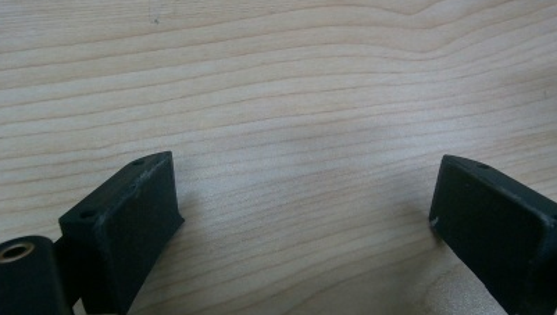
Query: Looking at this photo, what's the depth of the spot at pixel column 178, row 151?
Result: 12.7 centimetres
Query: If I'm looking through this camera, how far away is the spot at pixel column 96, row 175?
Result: 12.0 centimetres
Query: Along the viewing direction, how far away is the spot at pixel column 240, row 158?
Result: 12.7 centimetres
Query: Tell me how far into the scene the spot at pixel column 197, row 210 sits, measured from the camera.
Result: 11.8 centimetres
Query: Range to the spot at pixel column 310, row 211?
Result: 11.9 centimetres
